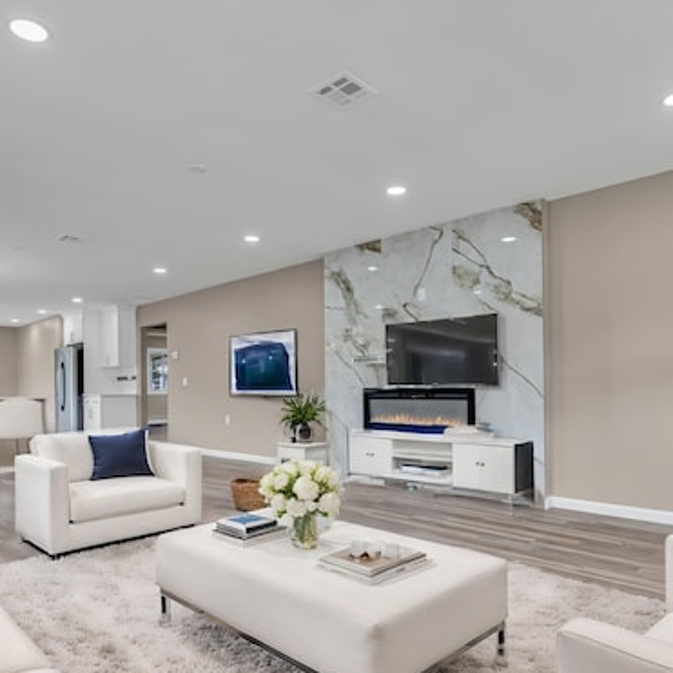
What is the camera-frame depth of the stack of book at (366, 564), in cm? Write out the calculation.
Opposite edges: (318, 561), (426, 561)
Real size across the view ≈ 39.2 cm
Size in pixels = 426 - 318 = 108 px
Focal length ≈ 560 px
Distance = focal length * real size / size in pixels = 560 * 39.2 / 108 = 203.3 cm
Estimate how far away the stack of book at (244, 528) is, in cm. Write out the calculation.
Opposite edges: (215, 532), (277, 520)
Real size across the view ≈ 27.5 cm
Size in pixels = sqrt((277 - 215)^2 + (532 - 520)^2) = 63 px
Distance = focal length * real size / size in pixels = 560 * 27.5 / 63 = 244.4 cm
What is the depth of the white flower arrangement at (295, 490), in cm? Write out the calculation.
Opposite edges: (258, 490), (341, 490)
Real size across the view ≈ 33.5 cm
Size in pixels = 341 - 258 = 83 px
Distance = focal length * real size / size in pixels = 560 * 33.5 / 83 = 226.0 cm
